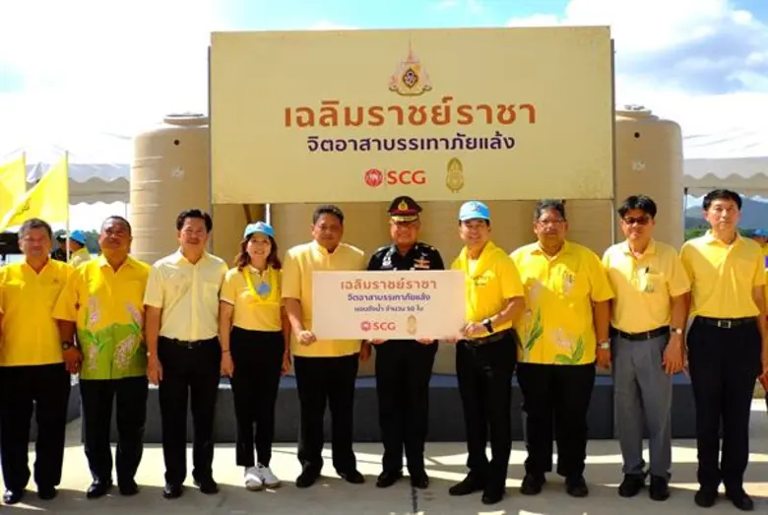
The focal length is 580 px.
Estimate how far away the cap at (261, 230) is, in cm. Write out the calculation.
Endpoints: (243, 231), (274, 231)
True size ≈ 18.8 cm
Apparent size = 274 - 243 = 31 px
Distance from the camera = focal length · true size / apparent size = 580 · 18.8 / 31 = 351.7 cm
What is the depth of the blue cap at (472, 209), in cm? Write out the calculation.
Endpoints: (458, 211), (489, 211)
True size ≈ 17.9 cm
Apparent size = 489 - 458 = 31 px
Distance from the camera = focal length · true size / apparent size = 580 · 17.9 / 31 = 334.9 cm
